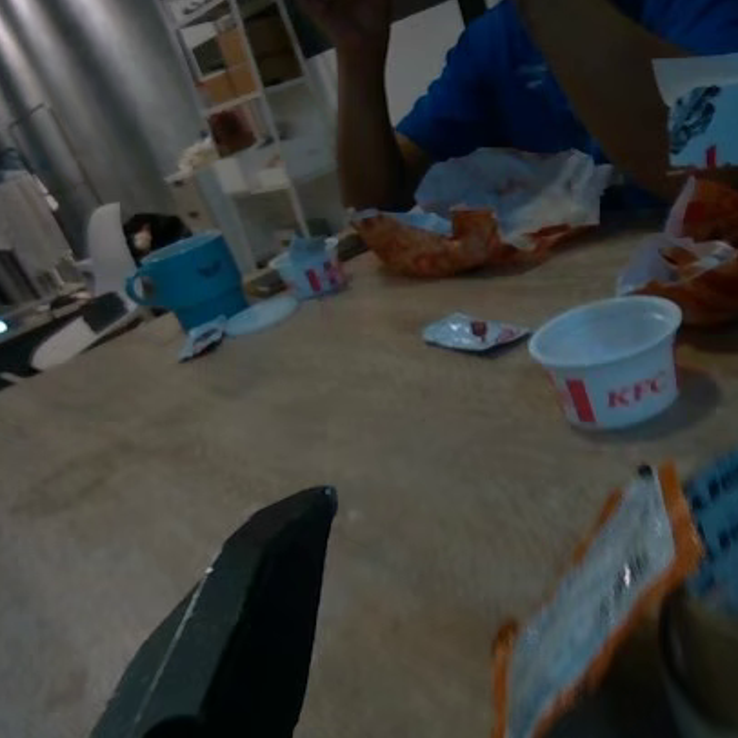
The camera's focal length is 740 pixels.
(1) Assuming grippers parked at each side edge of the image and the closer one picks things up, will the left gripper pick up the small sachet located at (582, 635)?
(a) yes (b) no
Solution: (b) no
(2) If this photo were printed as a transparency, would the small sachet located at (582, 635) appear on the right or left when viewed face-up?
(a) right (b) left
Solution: (a) right
